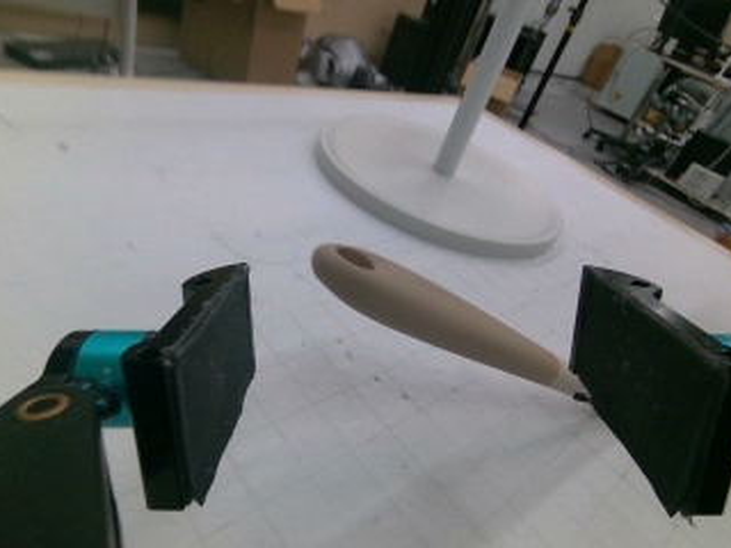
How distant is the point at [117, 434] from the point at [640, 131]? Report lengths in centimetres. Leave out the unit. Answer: 400.8
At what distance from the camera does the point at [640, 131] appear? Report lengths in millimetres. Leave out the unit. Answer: 3460
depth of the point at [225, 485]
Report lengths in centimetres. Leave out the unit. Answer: 15.8
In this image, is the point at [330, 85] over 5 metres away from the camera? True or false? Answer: false
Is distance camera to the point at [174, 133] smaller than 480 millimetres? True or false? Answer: true
